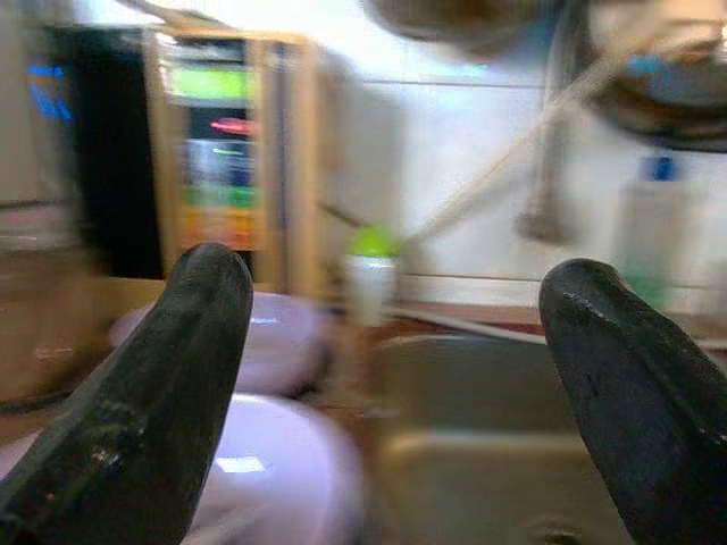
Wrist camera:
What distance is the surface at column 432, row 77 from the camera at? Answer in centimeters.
Looks like 53.5 centimeters.
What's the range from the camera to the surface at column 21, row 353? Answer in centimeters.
The depth is 32.1 centimeters.
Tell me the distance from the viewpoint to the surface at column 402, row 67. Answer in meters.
Approximately 0.534 meters.
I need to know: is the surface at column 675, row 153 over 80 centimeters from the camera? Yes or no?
no
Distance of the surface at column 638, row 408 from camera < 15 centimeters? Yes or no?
yes
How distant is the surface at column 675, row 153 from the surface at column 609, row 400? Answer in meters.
Somewhere around 0.596 meters.
